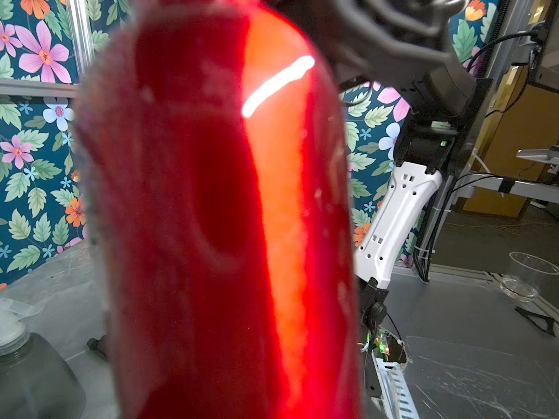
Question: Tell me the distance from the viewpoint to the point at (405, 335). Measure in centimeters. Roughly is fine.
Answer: 54 centimeters

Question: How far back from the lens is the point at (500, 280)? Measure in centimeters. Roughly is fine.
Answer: 80 centimeters

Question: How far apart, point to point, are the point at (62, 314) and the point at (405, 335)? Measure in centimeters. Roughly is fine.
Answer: 73 centimeters

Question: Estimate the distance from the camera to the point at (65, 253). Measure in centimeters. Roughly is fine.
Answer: 59 centimeters

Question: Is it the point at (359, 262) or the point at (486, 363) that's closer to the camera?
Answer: the point at (359, 262)

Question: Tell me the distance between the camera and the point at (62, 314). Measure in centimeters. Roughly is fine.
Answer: 43 centimeters

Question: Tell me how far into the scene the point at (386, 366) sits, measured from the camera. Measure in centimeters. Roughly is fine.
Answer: 47 centimeters

